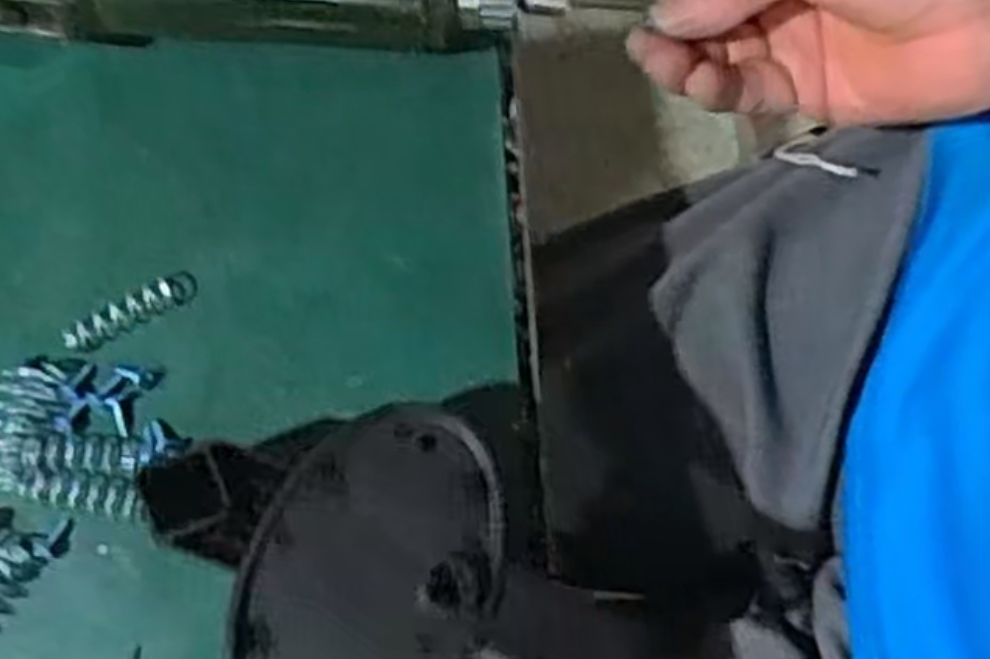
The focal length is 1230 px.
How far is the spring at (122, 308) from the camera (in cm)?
39.5
